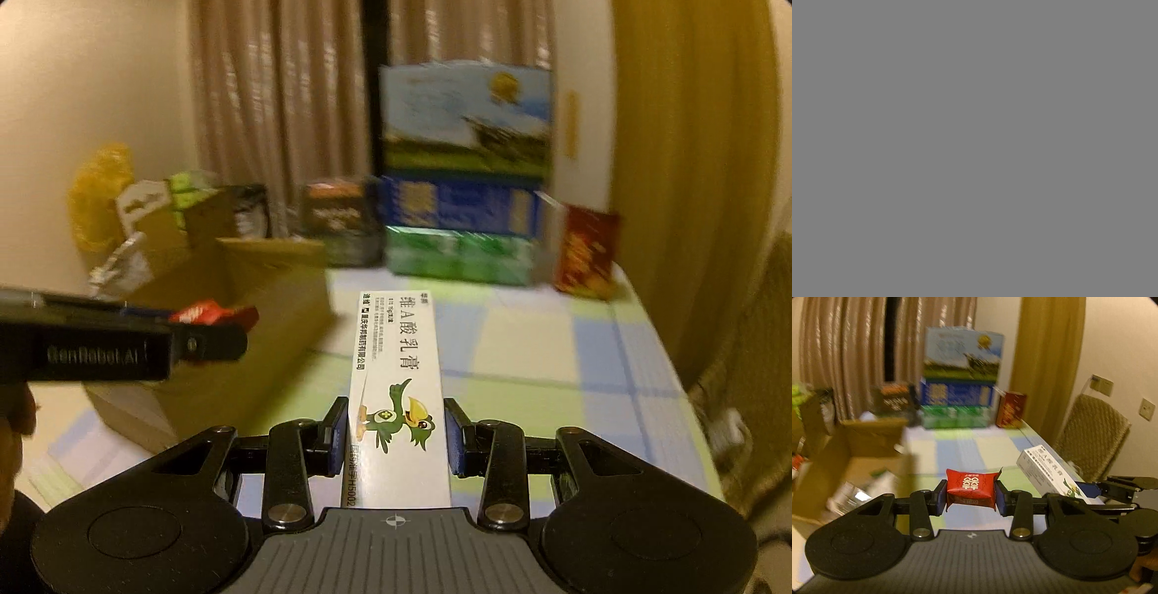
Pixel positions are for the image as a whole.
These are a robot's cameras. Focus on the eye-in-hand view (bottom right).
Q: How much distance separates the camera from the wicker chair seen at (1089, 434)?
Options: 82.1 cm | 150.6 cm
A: 82.1 cm
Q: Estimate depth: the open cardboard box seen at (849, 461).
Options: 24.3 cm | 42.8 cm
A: 42.8 cm
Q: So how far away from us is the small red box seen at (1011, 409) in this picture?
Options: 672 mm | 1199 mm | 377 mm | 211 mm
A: 672 mm
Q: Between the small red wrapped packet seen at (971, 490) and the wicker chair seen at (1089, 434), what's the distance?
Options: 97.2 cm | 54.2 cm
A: 97.2 cm
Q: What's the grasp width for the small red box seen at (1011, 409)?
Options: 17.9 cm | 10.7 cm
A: 10.7 cm
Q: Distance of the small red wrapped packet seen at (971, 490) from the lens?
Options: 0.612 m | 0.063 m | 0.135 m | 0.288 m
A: 0.135 m
